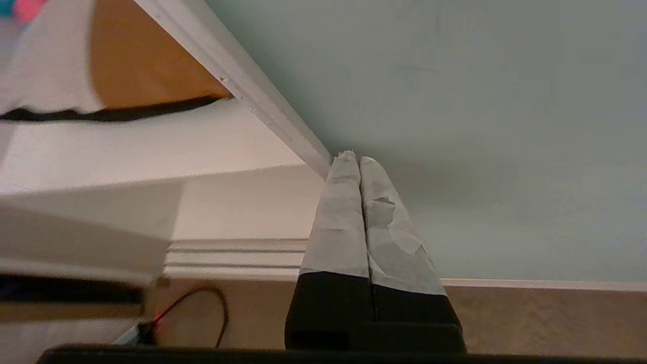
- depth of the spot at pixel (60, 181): 0.52 meters
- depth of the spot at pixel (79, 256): 0.74 meters
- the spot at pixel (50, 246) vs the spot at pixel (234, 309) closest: The spot at pixel (50, 246)
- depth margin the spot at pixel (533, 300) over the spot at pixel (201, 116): 0.26 meters
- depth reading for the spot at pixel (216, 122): 0.45 meters
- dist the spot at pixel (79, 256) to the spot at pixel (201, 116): 0.55 meters
